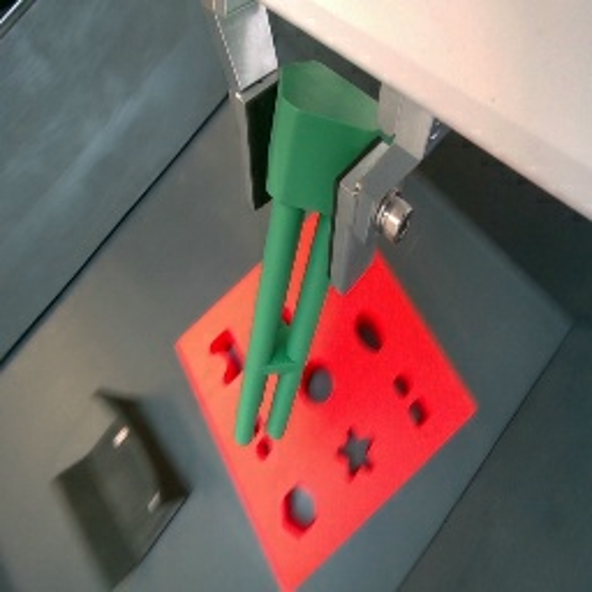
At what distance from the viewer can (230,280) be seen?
0.475 m

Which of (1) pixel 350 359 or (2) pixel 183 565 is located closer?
(1) pixel 350 359

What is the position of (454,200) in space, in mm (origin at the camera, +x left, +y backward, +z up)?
(-203, -441, 88)

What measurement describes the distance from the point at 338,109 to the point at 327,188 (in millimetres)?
20

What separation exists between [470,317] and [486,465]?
12.2cm

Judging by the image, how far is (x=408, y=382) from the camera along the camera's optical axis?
0.385m

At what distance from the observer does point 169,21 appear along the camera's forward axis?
0.491 meters

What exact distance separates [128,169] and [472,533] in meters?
0.532

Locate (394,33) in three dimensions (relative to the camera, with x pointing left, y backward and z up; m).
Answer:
(-0.020, -0.067, 0.037)

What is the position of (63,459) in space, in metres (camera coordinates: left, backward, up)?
(0.289, -0.457, -0.157)

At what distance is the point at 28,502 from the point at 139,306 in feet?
0.746

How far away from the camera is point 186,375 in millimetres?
456

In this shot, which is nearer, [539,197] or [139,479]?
[539,197]

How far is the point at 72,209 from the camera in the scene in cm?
49.0

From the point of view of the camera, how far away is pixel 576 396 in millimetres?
353

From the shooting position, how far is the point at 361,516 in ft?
1.130

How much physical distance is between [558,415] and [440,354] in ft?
0.400

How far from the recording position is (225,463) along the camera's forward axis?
42.4 centimetres

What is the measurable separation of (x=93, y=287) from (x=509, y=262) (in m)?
0.542

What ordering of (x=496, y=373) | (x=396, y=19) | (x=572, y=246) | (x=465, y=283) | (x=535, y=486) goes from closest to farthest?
(x=396, y=19) < (x=535, y=486) < (x=572, y=246) < (x=496, y=373) < (x=465, y=283)

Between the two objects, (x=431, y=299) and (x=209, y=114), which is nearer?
(x=431, y=299)

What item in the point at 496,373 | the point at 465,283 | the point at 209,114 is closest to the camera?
the point at 496,373

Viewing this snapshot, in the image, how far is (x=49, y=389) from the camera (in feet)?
1.578
